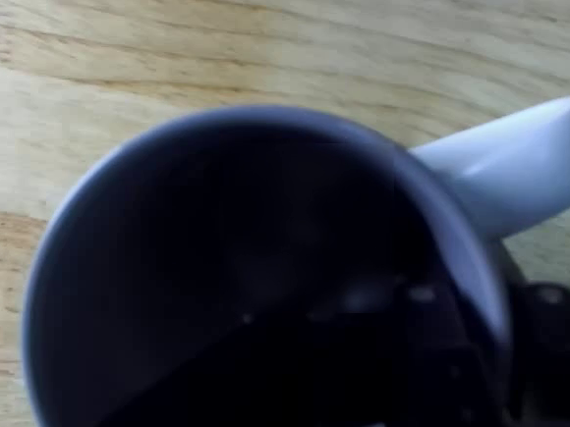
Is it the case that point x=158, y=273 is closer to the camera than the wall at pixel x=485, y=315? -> no
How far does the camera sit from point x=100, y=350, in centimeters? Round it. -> 16 cm
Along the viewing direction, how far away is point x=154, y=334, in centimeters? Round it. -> 18 cm
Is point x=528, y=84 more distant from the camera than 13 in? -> no
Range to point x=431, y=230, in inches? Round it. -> 6 in
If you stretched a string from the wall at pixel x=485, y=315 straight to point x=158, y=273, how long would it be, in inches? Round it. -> 4 in
